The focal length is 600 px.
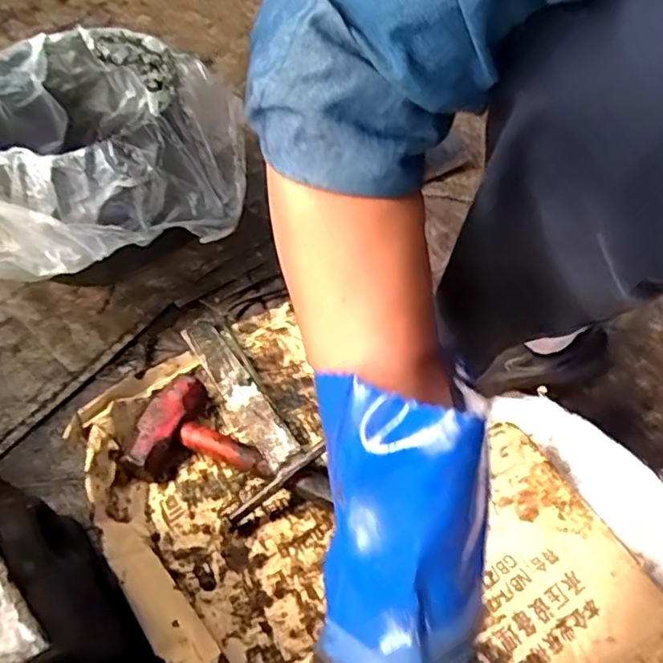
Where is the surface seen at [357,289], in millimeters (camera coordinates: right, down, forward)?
(12, -20, 279)

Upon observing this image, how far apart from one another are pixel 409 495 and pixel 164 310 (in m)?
0.513

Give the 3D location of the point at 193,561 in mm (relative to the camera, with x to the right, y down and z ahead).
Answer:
(-124, 208, 542)

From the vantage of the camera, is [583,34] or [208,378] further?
[208,378]

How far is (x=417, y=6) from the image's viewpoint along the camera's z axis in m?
0.228

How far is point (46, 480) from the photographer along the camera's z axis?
596 millimetres

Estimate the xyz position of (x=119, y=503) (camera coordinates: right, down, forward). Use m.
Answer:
(-0.201, 0.164, 0.570)

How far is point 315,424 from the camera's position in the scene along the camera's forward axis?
60.8 cm

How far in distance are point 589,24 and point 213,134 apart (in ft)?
1.734

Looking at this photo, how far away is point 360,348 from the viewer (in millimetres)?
280

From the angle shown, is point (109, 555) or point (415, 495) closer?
point (415, 495)

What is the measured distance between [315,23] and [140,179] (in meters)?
0.404

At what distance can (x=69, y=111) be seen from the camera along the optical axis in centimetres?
75.9

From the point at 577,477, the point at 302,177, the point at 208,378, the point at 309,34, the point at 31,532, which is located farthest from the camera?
the point at 208,378

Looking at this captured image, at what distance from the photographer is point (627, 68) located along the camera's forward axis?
0.214 metres

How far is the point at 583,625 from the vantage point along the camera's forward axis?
481mm

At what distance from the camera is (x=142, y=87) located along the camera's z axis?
2.398 ft

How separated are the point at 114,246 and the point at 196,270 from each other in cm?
11.3

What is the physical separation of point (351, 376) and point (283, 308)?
41.4 centimetres

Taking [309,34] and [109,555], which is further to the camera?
[109,555]

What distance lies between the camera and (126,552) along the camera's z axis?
522mm

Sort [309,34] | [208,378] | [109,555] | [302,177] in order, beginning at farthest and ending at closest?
[208,378]
[109,555]
[302,177]
[309,34]

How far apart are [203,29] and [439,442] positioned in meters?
0.876
